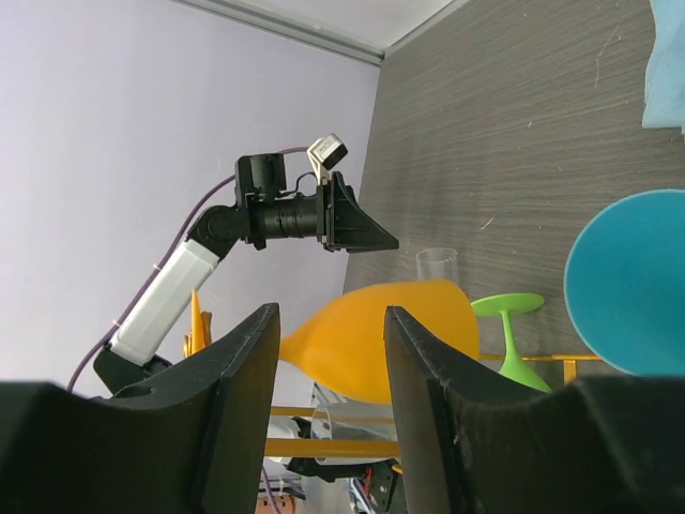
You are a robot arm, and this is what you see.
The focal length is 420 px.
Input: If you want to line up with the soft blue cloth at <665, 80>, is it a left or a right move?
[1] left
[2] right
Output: 2
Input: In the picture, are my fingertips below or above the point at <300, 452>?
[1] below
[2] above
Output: 2
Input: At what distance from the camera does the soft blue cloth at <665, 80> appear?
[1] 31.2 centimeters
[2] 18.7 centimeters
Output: 1
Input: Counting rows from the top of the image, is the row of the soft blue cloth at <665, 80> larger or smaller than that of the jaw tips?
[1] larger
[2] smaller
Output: 2
